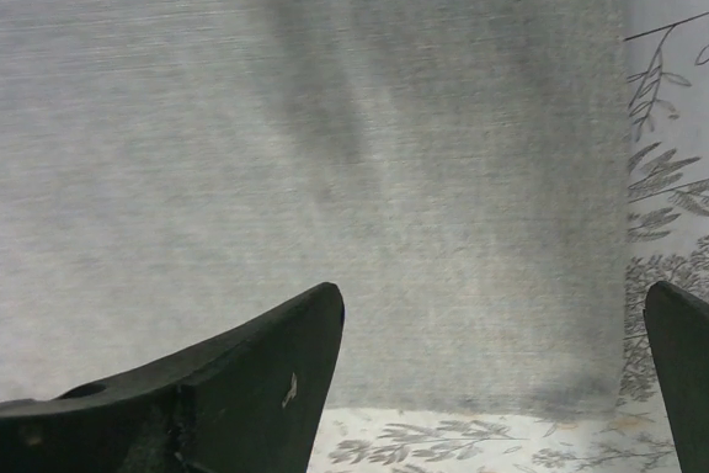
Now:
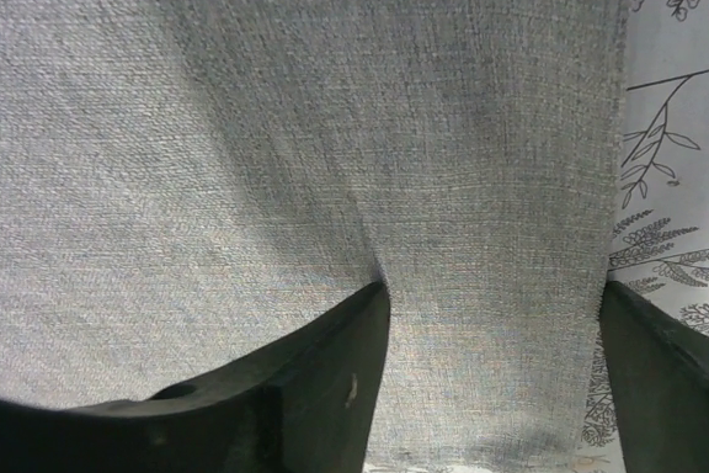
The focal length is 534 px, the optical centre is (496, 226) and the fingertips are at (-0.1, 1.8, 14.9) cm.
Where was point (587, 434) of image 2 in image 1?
[630, 385]
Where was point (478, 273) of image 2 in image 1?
[527, 204]
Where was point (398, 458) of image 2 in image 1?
[461, 405]
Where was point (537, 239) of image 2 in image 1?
[571, 168]
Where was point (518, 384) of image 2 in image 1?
[564, 322]
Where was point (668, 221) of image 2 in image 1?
[675, 151]
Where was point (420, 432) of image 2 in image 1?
[481, 377]
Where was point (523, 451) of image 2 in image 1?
[572, 397]
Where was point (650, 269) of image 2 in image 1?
[665, 199]
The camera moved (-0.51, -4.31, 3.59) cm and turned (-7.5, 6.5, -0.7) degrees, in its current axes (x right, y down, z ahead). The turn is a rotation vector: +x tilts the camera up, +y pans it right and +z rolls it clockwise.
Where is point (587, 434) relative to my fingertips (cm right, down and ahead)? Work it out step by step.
In image 1: (630, 385)
Lens distortion: small
Without the rotation = (630, 385) rotated by (7.5, -6.5, 0.7) degrees = (563, 310)
Disparity in y = 310 - 434 = -124 px
Pixels from centre = 310 - 226 = 84 px
Depth = (focal length · move down - pixels from centre · move ahead) / disparity = (534 · (-4.31) - 84 · 3.59) / (-124) = (-2301.54 - 301.56) / (-124) = -2603.1 / (-124) = 21.0 cm
Right of the camera = (x - centre x) · depth / focal length = (587 - 496) · 21.0 / 534 = 3.6 cm
Down from the camera = (y - centre y) · depth / focal length = (434 - 226) · 21.0 / 534 = 8.2 cm
From the fingertips = (right, down, depth) - fingertips = (3.6, 8.2, 21.0) - (-0.1, 1.8, 14.9) = (3.7, 6.4, 6.1) cm
If I closed now, would that point be between the fingertips? no
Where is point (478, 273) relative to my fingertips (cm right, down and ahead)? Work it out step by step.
In image 1: (527, 204)
Lens distortion: small
Without the rotation = (527, 204) rotated by (7.5, -6.5, 0.7) degrees = (467, 133)
Disparity in y = 133 - 273 = -140 px
Pixels from centre = 133 - 226 = -93 px
Depth = (focal length · move down - pixels from centre · move ahead) / disparity = (534 · (-4.31) - (-93) · 3.59) / (-140) = (-2301.54 - (-333.87)) / (-140) = -1967.67 / (-140) = 14.1 cm
Right of the camera = (x - centre x) · depth / focal length = (478 - 496) · 14.1 / 534 = -0.5 cm
Down from the camera = (y - centre y) · depth / focal length = (273 - 226) · 14.1 / 534 = 1.2 cm
From the fingertips = (right, down, depth) - fingertips = (-0.5, 1.2, 14.1) - (-0.1, 1.8, 14.9) = (-0.4, -0.6, -0.8) cm
If I closed now, would that point be between the fingertips? maybe
